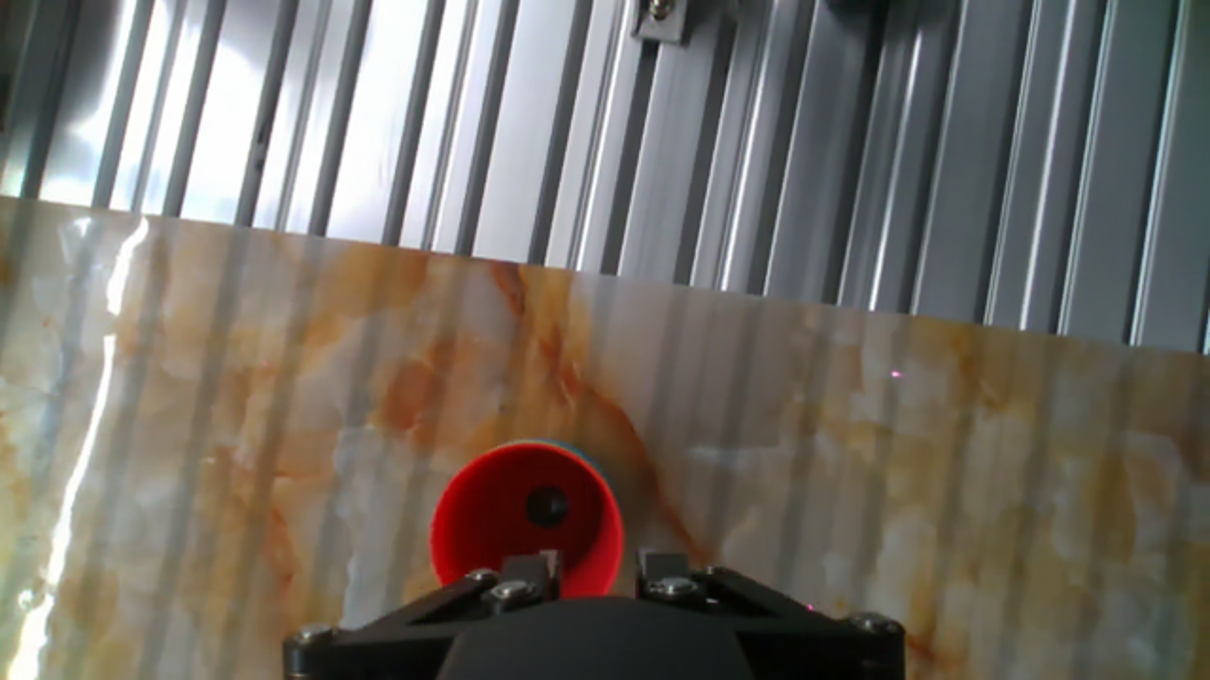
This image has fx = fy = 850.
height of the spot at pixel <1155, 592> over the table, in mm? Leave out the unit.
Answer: 0
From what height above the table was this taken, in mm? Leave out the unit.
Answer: 455
